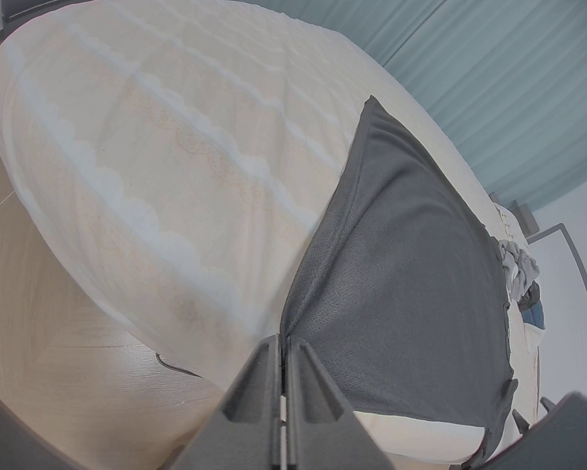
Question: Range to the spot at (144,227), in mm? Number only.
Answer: 93

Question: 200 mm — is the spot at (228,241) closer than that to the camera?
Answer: Yes

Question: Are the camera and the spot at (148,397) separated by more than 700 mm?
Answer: No

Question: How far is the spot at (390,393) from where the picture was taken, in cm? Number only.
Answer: 13

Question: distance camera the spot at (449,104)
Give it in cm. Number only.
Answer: 110

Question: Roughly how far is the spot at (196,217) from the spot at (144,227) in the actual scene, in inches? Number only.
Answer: 1

